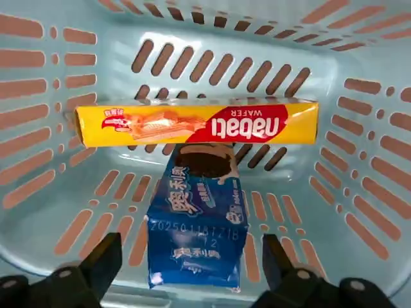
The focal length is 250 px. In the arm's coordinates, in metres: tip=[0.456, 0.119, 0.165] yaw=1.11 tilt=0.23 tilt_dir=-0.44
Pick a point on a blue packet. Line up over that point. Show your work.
Blue packet: at (196, 232)
Spot straight below the gripper: (193, 238)
Error right in the picture: about 0.003 m
Error up in the picture: about 0.013 m
Picture right, in the arm's axes = (cos(yaw), sin(yaw)) = (cos(1.11), sin(1.11)) = (0.445, 0.896)
Picture up, in the arm's axes = (-sin(yaw), cos(yaw)) = (-0.896, 0.445)
Move = error right * picture right + error up * picture up = 0.003 * (0.445, 0.896) + 0.013 * (-0.896, 0.445) = (-0.010, 0.008) m
Target = tip + move = (0.456, 0.119) + (-0.010, 0.008) = (0.446, 0.127) m
Length of the move = sqrt((-0.010)^2 + 0.008^2) = 0.013 m
Already lined up (within 0.02 m)? 0.013 < 0.02, so yes
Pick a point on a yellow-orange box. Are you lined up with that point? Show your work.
Yellow-orange box: at (196, 124)
Spot straight below the gripper: (193, 238)
Error right in the picture: about -0.001 m
Error up in the picture: about 0.058 m
Picture right, in the arm's axes = (cos(yaw), sin(yaw)) = (cos(1.11), sin(1.11)) = (0.445, 0.896)
Picture up, in the arm's axes = (-sin(yaw), cos(yaw)) = (-0.896, 0.445)
Move = error right * picture right + error up * picture up = -0.001 * (0.445, 0.896) + 0.058 * (-0.896, 0.445) = (-0.052, 0.025) m
Target = tip + move = (0.456, 0.119) + (-0.052, 0.025) = (0.404, 0.144) m
Length of the move = sqrt((-0.052)^2 + 0.025^2) = 0.058 m
Lined up (within 0.02 m)? 0.058 >= 0.02, so no
